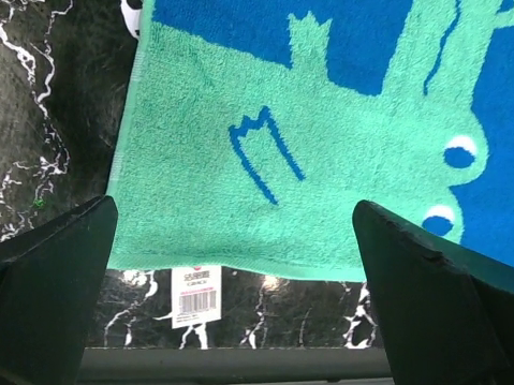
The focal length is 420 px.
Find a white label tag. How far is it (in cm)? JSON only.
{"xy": [195, 294], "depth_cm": 24.8}
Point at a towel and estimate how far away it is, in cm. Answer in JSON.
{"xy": [324, 112], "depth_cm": 25.0}
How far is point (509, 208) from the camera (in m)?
0.329
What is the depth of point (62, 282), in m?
0.106
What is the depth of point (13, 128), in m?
0.193
